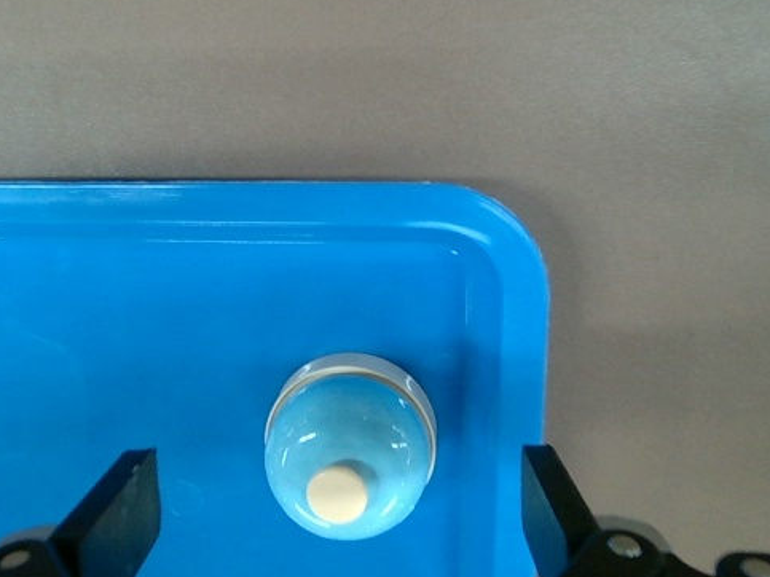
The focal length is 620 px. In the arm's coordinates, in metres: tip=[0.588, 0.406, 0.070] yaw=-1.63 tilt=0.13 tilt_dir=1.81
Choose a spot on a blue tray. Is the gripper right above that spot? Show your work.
Blue tray: pixel (106, 327)
Spot straight below the gripper: (365, 384)
Error right in the picture ≈ -0.106 m
Error up in the picture ≈ 0.012 m
Picture right, in the arm's axes = (cos(yaw), sin(yaw)) = (cos(-1.63), sin(-1.63)) = (-0.059, -0.998)
Picture up, in the arm's axes = (-sin(yaw), cos(yaw)) = (0.998, -0.059)
Move = error right × picture right + error up × picture up = -0.106 × (-0.059, -0.998) + 0.012 × (0.998, -0.059) = (0.018, 0.105) m
Goal = tip + move = (0.588, 0.406) + (0.018, 0.105) = (0.606, 0.511) m
Length of the move = √(0.018² + 0.105²) = 0.107 m
Lined up (within 0.02 m)? 0.107 ≥ 0.02, so no
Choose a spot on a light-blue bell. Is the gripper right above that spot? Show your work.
Light-blue bell: pixel (349, 447)
Spot straight below the gripper: (365, 384)
Error right in the picture ≈ -0.003 m
Error up in the picture ≈ -0.015 m
Picture right, in the arm's axes = (cos(yaw), sin(yaw)) = (cos(-1.63), sin(-1.63)) = (-0.059, -0.998)
Picture up, in the arm's axes = (-sin(yaw), cos(yaw)) = (0.998, -0.059)
Move = error right × picture right + error up × picture up = -0.003 × (-0.059, -0.998) + (-0.015) × (0.998, -0.059) = (-0.015, 0.004) m
Goal = tip + move = (0.588, 0.406) + (-0.015, 0.004) = (0.573, 0.410) m
Length of the move = √((-0.015)² + 0.004²) = 0.016 m
Lined up (within 0.02 m)? 0.016 < 0.02, so yes
